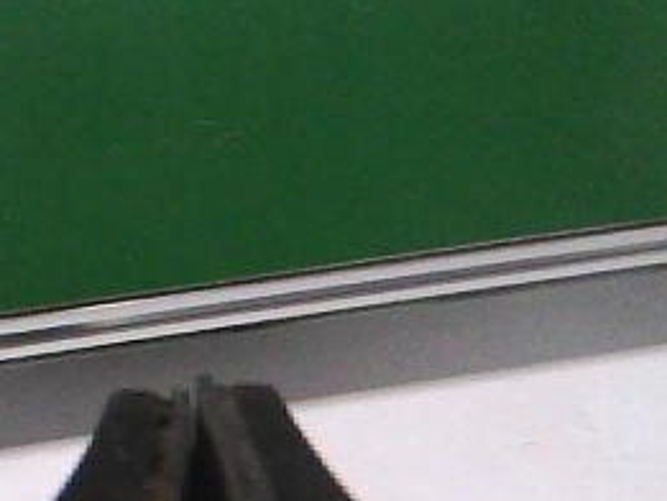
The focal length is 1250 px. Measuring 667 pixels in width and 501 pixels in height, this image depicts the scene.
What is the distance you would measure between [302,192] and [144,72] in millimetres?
75

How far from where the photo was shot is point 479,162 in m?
0.415

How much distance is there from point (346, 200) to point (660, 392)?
13.7 cm

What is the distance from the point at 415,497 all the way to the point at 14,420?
13.4 centimetres

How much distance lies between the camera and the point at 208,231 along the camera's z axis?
38.3 centimetres

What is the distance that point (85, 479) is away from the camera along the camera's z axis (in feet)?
0.322

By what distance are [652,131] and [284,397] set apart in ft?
0.498

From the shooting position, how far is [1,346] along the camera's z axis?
35.9 cm

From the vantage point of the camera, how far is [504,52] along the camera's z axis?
45.1 centimetres

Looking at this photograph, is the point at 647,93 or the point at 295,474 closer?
the point at 295,474

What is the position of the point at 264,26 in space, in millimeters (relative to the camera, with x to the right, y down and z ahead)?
(-24, -80, 446)

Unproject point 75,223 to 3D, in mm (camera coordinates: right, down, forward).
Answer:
(-79, -8, 379)

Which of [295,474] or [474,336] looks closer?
[295,474]

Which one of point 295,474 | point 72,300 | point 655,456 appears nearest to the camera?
point 295,474

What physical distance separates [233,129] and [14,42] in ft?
0.282

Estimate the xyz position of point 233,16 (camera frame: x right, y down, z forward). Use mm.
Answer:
(-36, -84, 447)

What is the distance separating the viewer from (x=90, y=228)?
1.241 ft

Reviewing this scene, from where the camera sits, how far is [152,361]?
43.4 centimetres

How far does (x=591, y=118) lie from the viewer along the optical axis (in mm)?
434

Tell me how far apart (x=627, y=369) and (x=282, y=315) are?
0.139 meters

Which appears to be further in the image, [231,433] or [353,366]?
[353,366]

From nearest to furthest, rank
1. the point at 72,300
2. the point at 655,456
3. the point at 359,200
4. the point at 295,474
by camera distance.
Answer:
the point at 295,474 → the point at 72,300 → the point at 359,200 → the point at 655,456

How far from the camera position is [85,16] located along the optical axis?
1.437 ft
